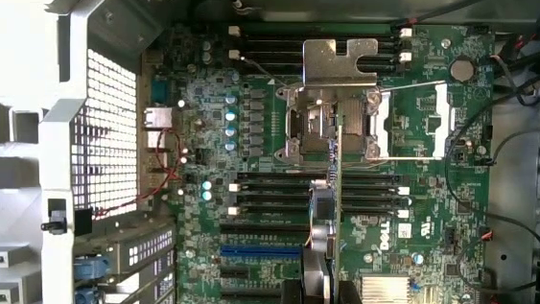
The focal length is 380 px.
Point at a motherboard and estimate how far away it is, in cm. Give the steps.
Position in the image: (253, 153)
Edges: (177, 174), (487, 177)
Size in pixels = sqrt((487 - 177)**2 + (177 - 174)**2) = 310 px
Real size ~ 27.9 cm
Distance = focal length * real size / size in pixels = 380 * 27.9 / 310 = 34.2 cm
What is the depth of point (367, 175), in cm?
33.4
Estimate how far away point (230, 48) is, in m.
0.335
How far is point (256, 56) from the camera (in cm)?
33.4
